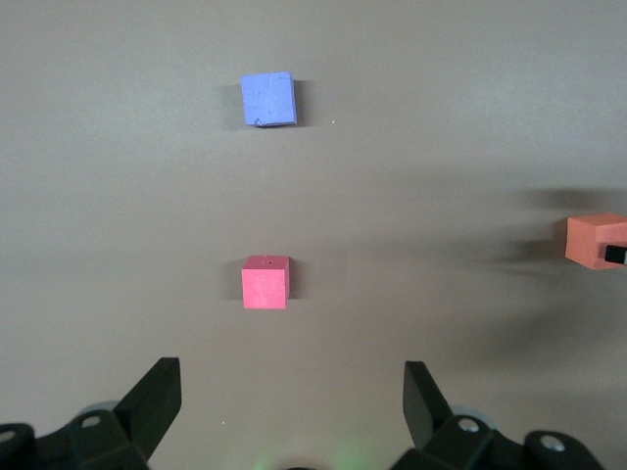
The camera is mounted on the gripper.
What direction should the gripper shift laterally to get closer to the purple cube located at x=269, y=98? Left
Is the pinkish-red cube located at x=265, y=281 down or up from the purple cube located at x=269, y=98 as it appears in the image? Down
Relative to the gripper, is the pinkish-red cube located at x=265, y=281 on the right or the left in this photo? Left
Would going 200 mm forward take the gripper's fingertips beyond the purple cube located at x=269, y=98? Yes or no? No
